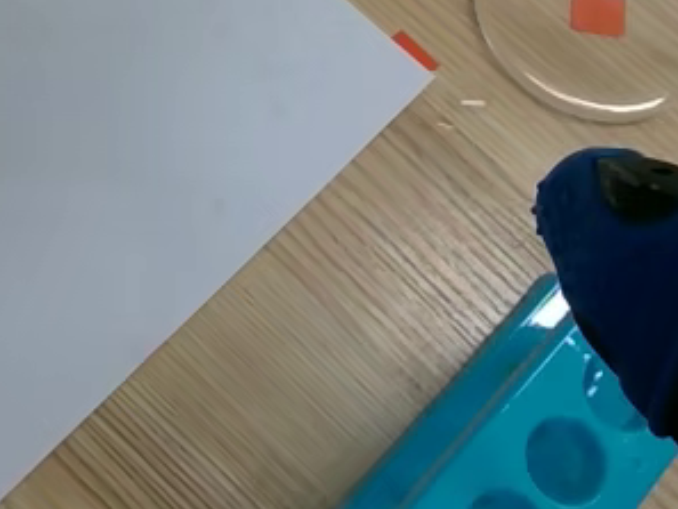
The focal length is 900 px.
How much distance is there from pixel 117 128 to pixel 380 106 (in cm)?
8.8

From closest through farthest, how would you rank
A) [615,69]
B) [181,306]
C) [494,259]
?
[181,306]
[494,259]
[615,69]

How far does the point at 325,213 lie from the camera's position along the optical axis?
28.9 centimetres

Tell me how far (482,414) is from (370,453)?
0.035 meters

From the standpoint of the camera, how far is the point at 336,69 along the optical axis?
1.000 ft

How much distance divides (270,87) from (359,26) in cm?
4.1

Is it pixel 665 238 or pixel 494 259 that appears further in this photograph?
pixel 494 259

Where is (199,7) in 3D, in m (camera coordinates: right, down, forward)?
(-0.048, -0.086, 0.302)

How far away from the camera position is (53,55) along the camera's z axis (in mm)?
286

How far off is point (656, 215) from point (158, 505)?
196 mm

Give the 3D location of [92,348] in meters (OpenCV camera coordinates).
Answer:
(-0.073, 0.027, 0.263)

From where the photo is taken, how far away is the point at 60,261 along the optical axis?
26.8cm

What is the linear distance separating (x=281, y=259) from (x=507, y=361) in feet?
0.245

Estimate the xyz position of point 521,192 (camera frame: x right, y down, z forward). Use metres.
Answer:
(0.061, -0.021, 0.304)

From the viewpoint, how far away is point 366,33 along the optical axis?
1.020 feet

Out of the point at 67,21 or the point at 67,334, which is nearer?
the point at 67,334

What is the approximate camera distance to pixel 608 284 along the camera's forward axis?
0.101 meters

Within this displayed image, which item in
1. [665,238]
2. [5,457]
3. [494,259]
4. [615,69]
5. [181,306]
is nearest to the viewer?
[665,238]

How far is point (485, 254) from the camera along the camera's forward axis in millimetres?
295

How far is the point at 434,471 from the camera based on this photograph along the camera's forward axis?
25.5cm

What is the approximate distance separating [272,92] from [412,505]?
13.7 cm

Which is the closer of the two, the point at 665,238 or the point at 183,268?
the point at 665,238

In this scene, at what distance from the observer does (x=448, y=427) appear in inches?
10.48
